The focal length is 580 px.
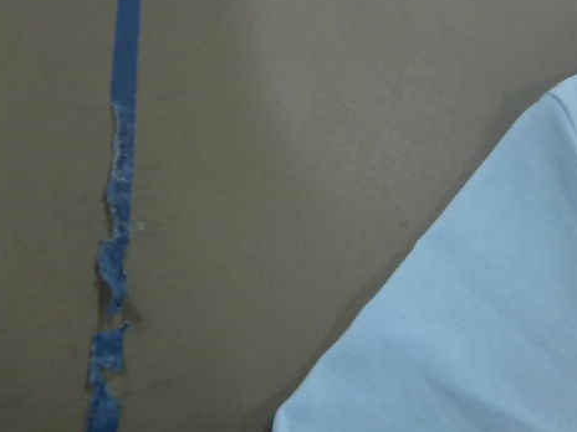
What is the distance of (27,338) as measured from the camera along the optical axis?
0.177m

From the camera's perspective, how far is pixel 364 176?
0.748ft

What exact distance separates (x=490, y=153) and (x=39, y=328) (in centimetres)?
18.6

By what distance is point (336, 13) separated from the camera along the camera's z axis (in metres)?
0.269

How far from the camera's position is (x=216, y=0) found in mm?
259

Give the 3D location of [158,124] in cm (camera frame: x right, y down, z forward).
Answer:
(-5.0, -3.6, 22.2)

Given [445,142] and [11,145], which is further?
[445,142]

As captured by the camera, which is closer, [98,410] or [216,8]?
[98,410]

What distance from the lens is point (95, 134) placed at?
0.215 m

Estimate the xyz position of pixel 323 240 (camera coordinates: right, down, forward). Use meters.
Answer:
(0.013, 0.009, 0.212)

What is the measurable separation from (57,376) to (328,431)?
0.275ft

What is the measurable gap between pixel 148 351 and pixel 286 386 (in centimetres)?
4.5

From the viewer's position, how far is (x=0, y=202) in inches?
7.70

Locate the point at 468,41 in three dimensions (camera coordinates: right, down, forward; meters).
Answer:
(0.085, -0.083, 0.276)

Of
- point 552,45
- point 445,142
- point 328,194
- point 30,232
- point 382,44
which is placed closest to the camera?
point 30,232

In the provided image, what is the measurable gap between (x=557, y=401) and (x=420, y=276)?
0.060 meters

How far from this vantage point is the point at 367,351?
0.194 meters

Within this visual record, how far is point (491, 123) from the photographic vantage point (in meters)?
0.254

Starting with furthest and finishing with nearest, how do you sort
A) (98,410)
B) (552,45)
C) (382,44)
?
(552,45) > (382,44) > (98,410)

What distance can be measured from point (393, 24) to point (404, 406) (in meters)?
0.174

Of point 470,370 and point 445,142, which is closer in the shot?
point 470,370

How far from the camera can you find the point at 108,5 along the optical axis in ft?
0.807
